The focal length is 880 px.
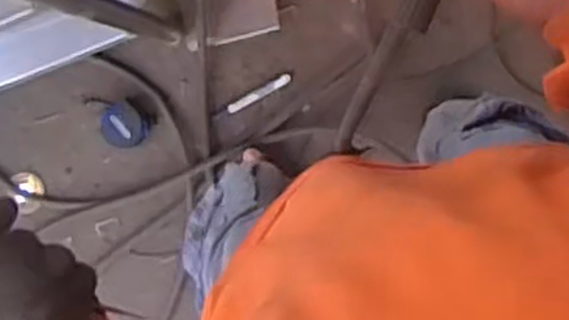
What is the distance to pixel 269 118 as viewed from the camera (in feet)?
4.547

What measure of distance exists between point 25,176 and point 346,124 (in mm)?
528

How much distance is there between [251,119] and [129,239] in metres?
0.278

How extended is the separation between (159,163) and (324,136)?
0.261 meters

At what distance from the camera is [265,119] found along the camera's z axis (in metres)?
1.386

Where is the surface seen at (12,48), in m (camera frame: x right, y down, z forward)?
(-0.400, -0.163, 1.298)

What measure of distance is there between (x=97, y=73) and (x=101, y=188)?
191 millimetres

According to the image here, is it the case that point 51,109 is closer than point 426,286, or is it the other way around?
point 426,286

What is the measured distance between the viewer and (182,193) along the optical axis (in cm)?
137.2

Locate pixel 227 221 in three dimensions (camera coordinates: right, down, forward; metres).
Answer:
(-0.056, 0.060, 0.863)

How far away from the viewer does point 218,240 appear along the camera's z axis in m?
0.864

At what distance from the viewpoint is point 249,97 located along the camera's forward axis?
1375 mm

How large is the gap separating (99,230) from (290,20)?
462 mm

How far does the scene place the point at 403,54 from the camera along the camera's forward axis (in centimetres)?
137.0

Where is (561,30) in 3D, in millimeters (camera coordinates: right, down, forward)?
(151, -71, 478)

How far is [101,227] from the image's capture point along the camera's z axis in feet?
4.732

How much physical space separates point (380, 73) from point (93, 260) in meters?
0.562

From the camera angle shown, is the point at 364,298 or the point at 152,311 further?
the point at 152,311

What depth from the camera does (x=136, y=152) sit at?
54.89 inches

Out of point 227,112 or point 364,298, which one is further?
point 227,112

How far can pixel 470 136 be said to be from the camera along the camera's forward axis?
32.01 inches
